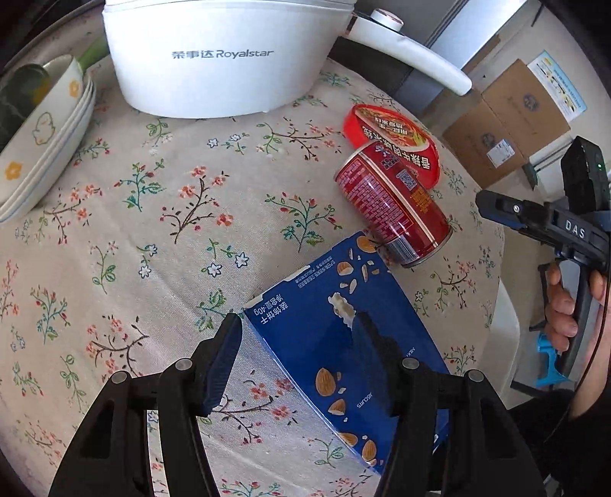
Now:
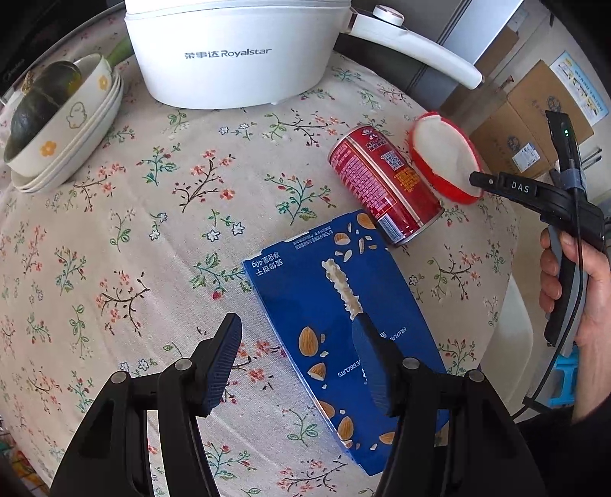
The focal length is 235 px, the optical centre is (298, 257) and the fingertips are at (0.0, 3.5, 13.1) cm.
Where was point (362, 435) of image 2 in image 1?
[383, 451]
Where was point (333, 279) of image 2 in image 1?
[341, 314]
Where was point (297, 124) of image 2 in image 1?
[292, 135]
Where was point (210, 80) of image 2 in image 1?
[201, 85]
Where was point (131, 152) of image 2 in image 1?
[107, 171]
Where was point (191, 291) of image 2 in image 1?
[197, 335]
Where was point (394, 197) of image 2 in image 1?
[411, 218]
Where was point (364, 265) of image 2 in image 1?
[371, 294]
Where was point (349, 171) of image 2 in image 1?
[362, 190]
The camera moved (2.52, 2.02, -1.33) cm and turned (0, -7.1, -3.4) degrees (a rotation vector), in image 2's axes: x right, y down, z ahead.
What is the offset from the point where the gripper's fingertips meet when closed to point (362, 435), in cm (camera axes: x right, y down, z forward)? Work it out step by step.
Same point in image 1: (383, 451)
Lens distortion: too large to triangulate
Depth ≈ 11.3 cm
Right of the camera ≈ 4.0 cm
Down from the camera ≈ 11.2 cm
From the fingertips = (right, down, depth) - fingertips = (4.0, 11.2, 11.3) - (0.0, 3.5, 13.1) = (4.0, 7.7, -1.8) cm
Is that point where the fingertips would close? no
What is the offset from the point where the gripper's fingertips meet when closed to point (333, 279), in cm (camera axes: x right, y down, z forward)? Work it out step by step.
Same point in image 1: (341, 314)
Lens distortion: small
Corrected for the turn = (341, 314) rotated by (0, 7.1, 3.4) degrees = (368, 319)
Parallax in y = 319 - 279 = 40 px
Pixels from centre = 319 - 257 = 62 px
Depth = (focal length × move down - pixels from centre × move ahead) / parallax = (235 × 2.02 - 62 × (-1.33)) / 40 = (474.7 - (-82.46)) / 40 = 557.16 / 40 = 13.9 cm
Right of the camera = (x - centre x) × depth / focal length = (333 - 298) × 13.9 / 235 = 2.1 cm
Down from the camera = (y - centre y) × depth / focal length = (279 - 257) × 13.9 / 235 = 1.3 cm
From the fingertips = (right, down, depth) - fingertips = (2.1, 1.3, 13.9) - (0.0, 3.5, 13.1) = (2.1, -2.2, 0.8) cm
Is that point where the fingertips would close? no
